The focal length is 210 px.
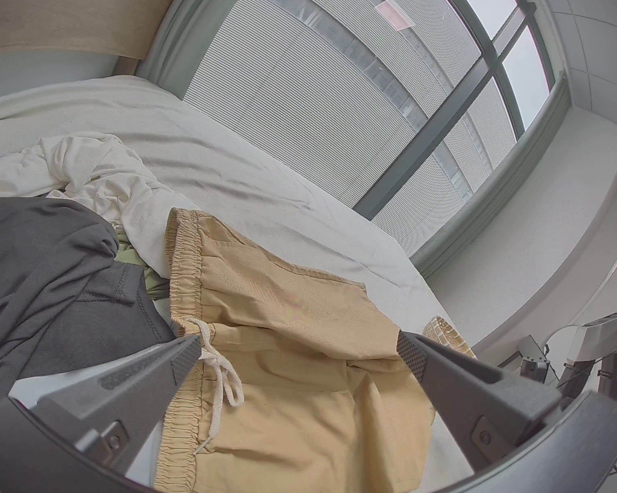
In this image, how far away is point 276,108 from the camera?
0.983 m

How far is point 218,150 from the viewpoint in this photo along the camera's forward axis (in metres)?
0.583

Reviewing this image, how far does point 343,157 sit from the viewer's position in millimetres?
1250

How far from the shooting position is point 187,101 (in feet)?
2.736

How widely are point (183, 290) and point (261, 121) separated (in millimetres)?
1107

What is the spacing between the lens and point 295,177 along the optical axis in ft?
3.245

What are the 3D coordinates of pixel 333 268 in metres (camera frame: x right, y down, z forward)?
(0.061, 0.055, 0.523)

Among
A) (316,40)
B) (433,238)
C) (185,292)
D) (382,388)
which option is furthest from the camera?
(433,238)

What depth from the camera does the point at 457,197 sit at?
1.524 m

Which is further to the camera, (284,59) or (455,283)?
(455,283)

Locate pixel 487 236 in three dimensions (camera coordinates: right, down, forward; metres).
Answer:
(1.673, -0.066, 1.626)

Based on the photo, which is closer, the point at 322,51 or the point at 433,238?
the point at 322,51

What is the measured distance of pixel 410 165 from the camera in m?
1.260

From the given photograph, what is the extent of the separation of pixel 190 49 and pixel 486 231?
253.8 centimetres

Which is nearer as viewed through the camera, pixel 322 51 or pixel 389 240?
pixel 322 51

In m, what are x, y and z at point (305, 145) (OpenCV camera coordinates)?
(-0.015, -0.591, 1.145)

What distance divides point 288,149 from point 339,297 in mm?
982

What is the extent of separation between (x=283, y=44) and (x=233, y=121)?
0.489m

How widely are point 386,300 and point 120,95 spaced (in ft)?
3.400

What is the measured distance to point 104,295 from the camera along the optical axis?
0.128m

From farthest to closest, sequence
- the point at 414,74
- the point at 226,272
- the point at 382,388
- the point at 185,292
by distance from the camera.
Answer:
the point at 414,74
the point at 382,388
the point at 226,272
the point at 185,292

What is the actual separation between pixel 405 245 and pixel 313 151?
1119mm

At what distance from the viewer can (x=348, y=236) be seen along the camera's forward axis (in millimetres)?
811
